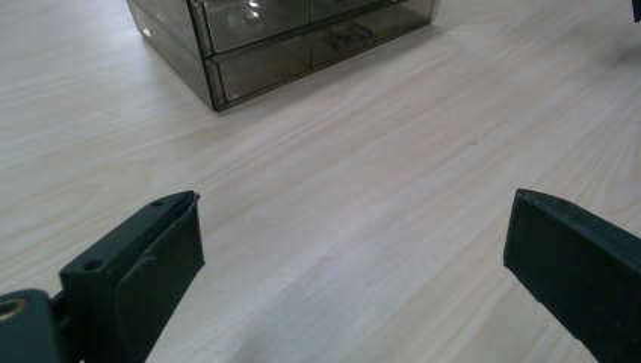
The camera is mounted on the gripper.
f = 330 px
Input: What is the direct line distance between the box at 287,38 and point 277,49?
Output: 1.0cm.
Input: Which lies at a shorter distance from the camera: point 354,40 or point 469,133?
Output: Point 469,133.
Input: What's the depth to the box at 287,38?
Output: 21.6cm.
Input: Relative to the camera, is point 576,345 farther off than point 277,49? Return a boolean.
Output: False
